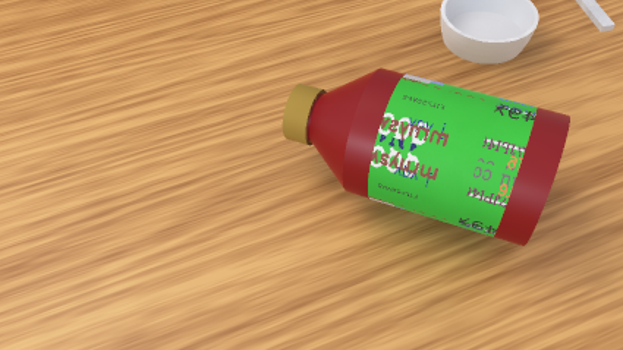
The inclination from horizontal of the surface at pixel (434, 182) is 68°.
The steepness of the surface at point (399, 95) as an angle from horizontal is 5°.
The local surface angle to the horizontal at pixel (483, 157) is 38°.
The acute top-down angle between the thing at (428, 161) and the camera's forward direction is 64°.
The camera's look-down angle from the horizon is 49°.
